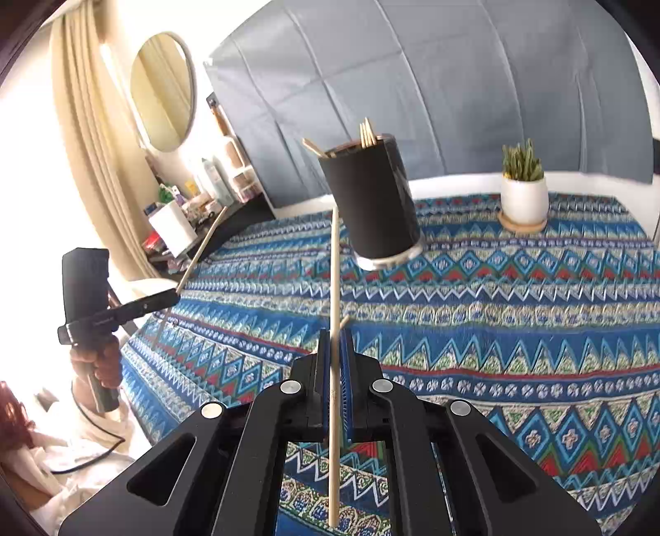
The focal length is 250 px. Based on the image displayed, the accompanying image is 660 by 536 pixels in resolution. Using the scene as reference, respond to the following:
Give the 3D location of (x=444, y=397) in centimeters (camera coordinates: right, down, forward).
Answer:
(9.2, 10.3, 17.0)

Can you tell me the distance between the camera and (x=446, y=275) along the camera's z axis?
0.28 metres

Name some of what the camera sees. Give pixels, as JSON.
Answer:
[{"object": "slim wooden chopstick", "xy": [334, 314]}]

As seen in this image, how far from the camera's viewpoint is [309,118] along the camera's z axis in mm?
575

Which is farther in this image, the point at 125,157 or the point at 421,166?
the point at 125,157

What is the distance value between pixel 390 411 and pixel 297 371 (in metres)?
0.04

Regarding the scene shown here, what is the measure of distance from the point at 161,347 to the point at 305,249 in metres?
0.35

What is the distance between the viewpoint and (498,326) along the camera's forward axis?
19.8 centimetres

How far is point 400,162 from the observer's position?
0.29m

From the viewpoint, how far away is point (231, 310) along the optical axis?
41.0cm

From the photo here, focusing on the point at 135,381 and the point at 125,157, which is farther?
the point at 125,157

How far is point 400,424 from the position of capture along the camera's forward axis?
0.06m

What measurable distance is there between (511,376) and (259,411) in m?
0.20

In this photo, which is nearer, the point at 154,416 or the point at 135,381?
the point at 154,416

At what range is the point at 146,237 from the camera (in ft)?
3.19

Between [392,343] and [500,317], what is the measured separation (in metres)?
0.11

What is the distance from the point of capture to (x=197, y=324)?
1.358ft

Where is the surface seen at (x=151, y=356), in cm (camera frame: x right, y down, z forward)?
(-34.8, 17.0, 38.6)
